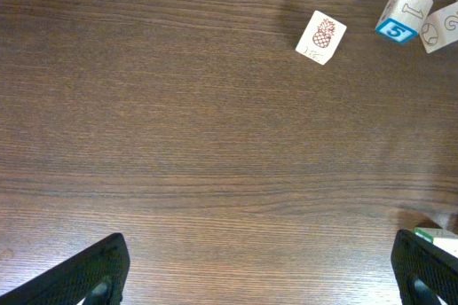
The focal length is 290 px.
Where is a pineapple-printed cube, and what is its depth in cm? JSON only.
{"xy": [324, 33], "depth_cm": 24.2}
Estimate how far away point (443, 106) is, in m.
0.279
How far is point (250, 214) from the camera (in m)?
0.273
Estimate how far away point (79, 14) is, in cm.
26.5
